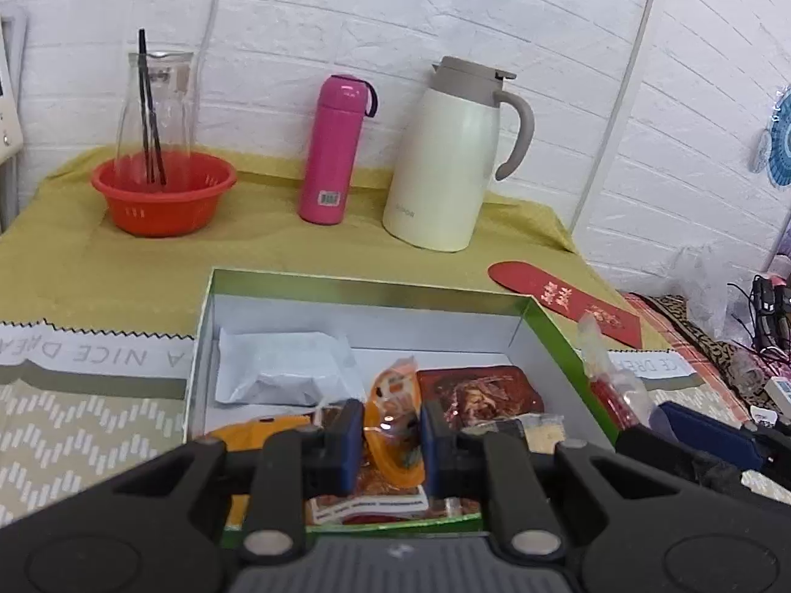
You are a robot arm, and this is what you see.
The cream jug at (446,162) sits 56.9 centimetres from the camera.
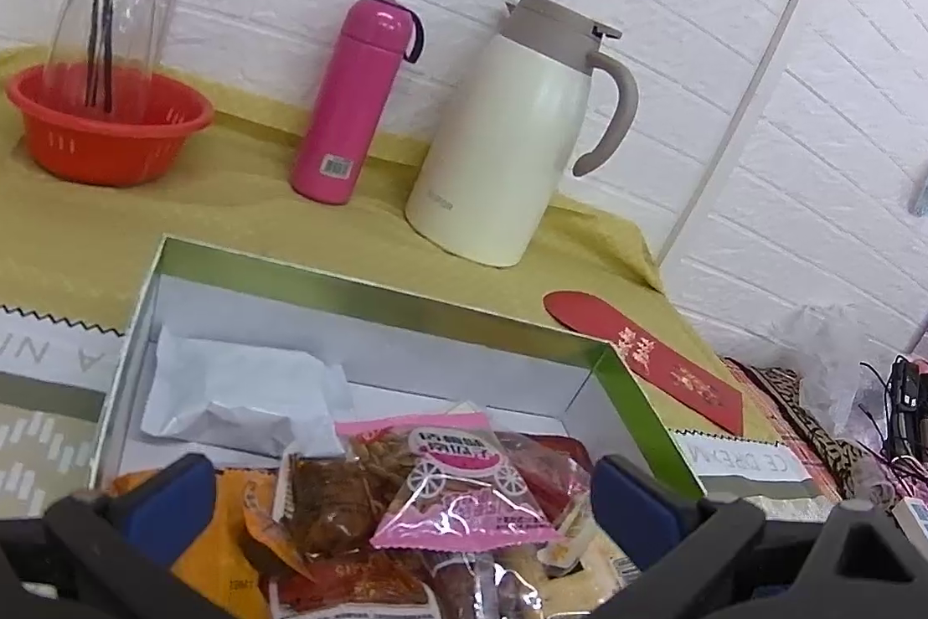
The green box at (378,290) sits 33.5 centimetres from the camera.
